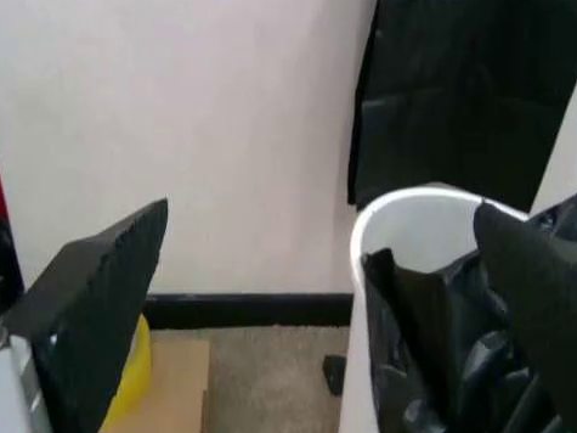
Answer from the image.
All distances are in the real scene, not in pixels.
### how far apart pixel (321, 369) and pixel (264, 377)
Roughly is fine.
The distance is about 9 centimetres.

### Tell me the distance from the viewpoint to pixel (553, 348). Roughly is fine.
Its depth is about 9 centimetres.

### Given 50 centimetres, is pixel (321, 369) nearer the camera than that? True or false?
false

